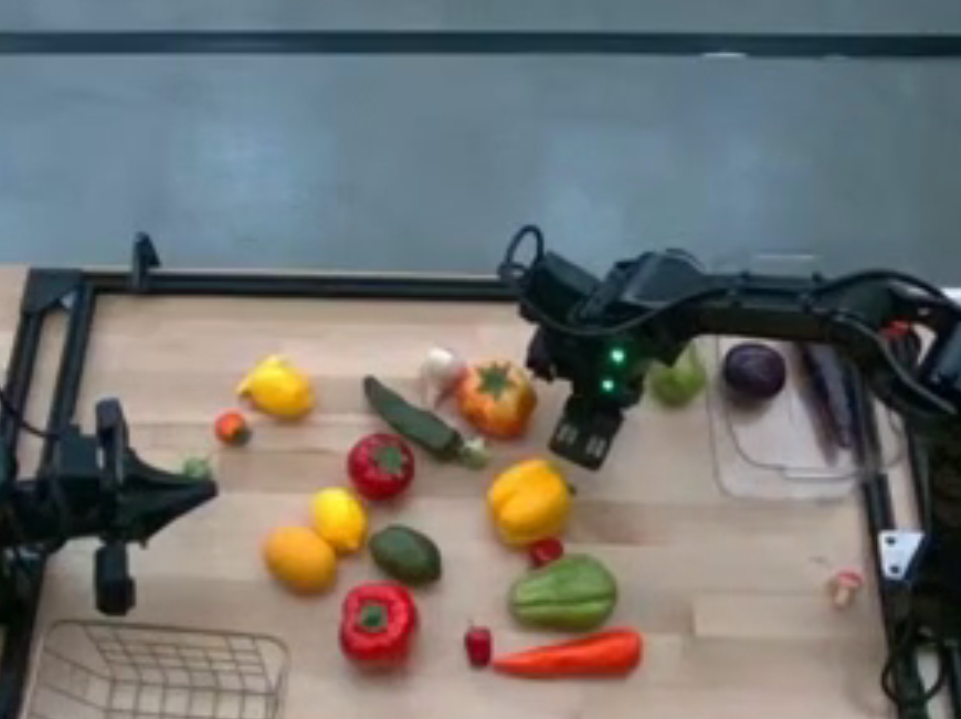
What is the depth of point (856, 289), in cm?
75.2
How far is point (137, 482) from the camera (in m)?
0.899
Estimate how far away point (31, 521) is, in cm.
87.0
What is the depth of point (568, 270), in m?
0.937
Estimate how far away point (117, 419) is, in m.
0.913
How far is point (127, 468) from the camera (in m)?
0.908
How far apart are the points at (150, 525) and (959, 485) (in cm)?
66.1
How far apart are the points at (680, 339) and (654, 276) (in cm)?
5.7
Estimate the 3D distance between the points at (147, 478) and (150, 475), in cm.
0.5
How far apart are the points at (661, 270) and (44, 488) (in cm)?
54.2
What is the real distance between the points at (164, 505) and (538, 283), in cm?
38.1
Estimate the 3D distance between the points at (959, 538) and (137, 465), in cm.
69.1
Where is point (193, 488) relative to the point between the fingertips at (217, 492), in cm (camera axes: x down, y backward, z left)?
-0.3, 0.9, 1.8
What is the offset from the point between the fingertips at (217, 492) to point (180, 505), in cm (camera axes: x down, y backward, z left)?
1.1, 2.0, 2.7
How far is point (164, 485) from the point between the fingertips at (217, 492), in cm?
4.5
